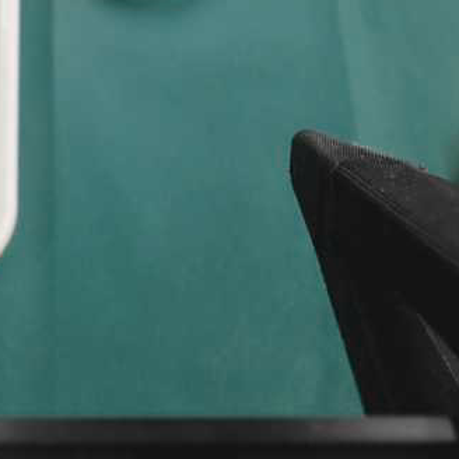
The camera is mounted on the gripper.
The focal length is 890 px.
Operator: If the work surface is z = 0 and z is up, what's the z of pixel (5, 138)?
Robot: Roughly 0.042m
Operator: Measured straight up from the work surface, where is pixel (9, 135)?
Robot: Roughly 0.042m
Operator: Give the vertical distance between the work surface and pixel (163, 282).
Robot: Roughly 0.000m
